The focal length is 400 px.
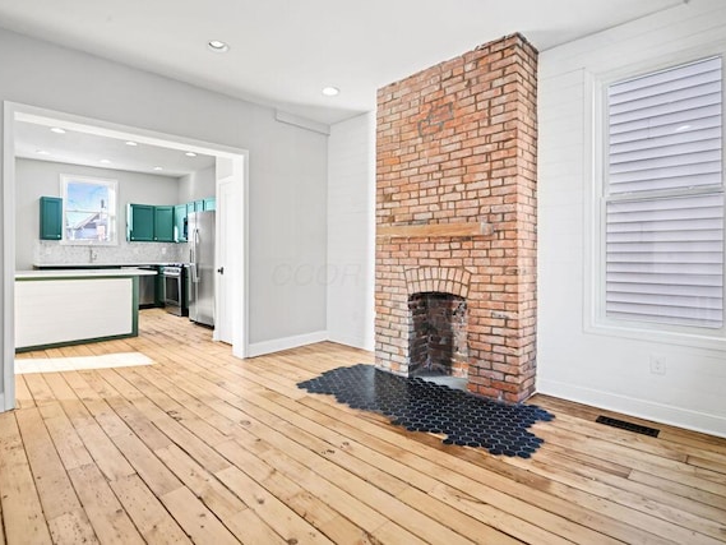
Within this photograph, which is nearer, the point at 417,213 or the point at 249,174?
the point at 417,213

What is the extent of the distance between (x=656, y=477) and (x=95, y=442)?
3188 millimetres

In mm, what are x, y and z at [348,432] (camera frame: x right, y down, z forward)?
(-95, 1041, 2629)

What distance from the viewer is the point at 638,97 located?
2.98m

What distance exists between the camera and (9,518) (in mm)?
1704

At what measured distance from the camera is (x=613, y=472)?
219 centimetres

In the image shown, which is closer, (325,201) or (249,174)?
(249,174)

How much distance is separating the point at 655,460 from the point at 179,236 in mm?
8173

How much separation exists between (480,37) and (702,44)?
1430 millimetres

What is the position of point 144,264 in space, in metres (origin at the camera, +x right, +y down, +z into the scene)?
(-4.52, -0.16, 8.18)

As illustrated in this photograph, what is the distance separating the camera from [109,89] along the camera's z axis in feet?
11.1

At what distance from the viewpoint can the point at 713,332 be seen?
2704mm

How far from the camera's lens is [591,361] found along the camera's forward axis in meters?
3.16

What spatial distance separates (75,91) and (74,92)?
16 millimetres

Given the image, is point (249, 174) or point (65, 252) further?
point (65, 252)

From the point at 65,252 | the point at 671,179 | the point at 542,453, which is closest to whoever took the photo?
the point at 542,453

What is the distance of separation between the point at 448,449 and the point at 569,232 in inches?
77.8

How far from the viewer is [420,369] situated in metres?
4.06

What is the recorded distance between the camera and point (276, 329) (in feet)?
15.7

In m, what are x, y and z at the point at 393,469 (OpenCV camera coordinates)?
(0.16, 1.06, 2.18)

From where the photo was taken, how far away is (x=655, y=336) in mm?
2884

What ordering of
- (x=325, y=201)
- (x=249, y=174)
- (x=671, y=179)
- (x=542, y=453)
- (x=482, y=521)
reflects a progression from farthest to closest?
(x=325, y=201)
(x=249, y=174)
(x=671, y=179)
(x=542, y=453)
(x=482, y=521)

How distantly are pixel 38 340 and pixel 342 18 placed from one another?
475cm
